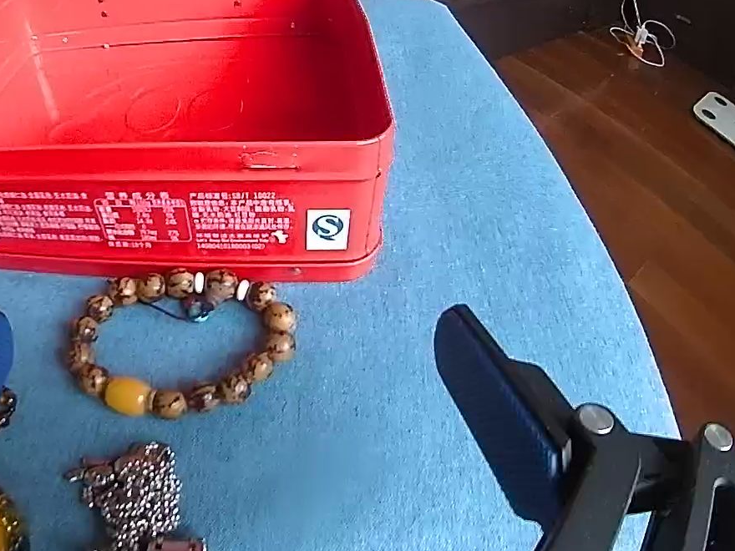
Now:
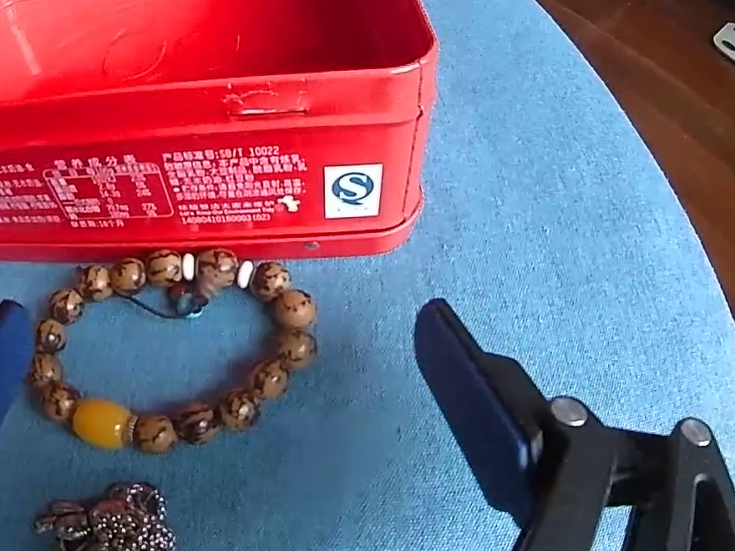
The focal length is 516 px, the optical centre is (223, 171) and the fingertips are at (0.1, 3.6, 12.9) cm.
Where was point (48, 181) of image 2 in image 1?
[97, 208]
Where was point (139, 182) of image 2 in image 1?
[169, 213]
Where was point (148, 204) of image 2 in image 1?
[172, 231]
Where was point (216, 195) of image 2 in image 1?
[226, 227]
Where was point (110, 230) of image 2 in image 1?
[139, 250]
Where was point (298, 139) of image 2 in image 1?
[289, 188]
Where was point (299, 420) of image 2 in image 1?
[280, 398]
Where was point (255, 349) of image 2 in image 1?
[248, 345]
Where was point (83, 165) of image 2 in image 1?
[128, 197]
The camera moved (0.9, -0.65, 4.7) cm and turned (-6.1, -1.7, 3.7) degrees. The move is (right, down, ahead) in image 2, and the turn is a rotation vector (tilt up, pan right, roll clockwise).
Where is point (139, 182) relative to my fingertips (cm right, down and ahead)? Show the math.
In image 1: (169, 213)
Lens distortion: small
Corrected for the turn = (169, 213) rotated by (6.1, 1.7, -3.7) degrees = (186, 161)
Shift in x = 186 − 139 = 47 px
Pixels from centre = 186 − 223 = -37 px
Depth = (focal length × move right − pixels from centre × move ahead) / shift = (516 × 0.9 − (-37) × 4.7) / 47 = (464.4 − (-173.9)) / 47 = 638.3 / 47 = 13.6 cm
Right of the camera = (x − centre x) × depth / focal length = (139 − 223) × 13.6 / 516 = -2.2 cm
Down from the camera = (y − centre y) × depth / focal length = (182 − 171) × 13.6 / 516 = 0.3 cm
From the fingertips = (right, down, depth) − fingertips = (-2.2, 0.3, 13.6) − (0.1, 3.6, 12.9) = (-2.3, -3.3, 0.7) cm
Would the fingertips close on that exact spot? no
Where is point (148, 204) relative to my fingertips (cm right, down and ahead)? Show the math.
In image 1: (172, 231)
Lens distortion: small
Corrected for the turn = (172, 231) rotated by (6.1, 1.7, -3.7) degrees = (190, 178)
Shift in x = 190 − 148 = 42 px
Pixels from centre = 190 − 223 = -33 px
Depth = (focal length × move right − pixels from centre × move ahead) / shift = (516 × 0.9 − (-33) × 4.7) / 42 = (464.4 − (-155.1)) / 42 = 619.5 / 42 = 14.8 cm
Right of the camera = (x − centre x) × depth / focal length = (148 − 223) × 14.8 / 516 = -2.2 cm
Down from the camera = (y − centre y) × depth / focal length = (204 − 171) × 14.8 / 516 = 0.9 cm
From the fingertips = (right, down, depth) − fingertips = (-2.2, 0.9, 14.8) − (0.1, 3.6, 12.9) = (-2.3, -2.7, 1.9) cm
Would the fingertips close on that exact spot? no
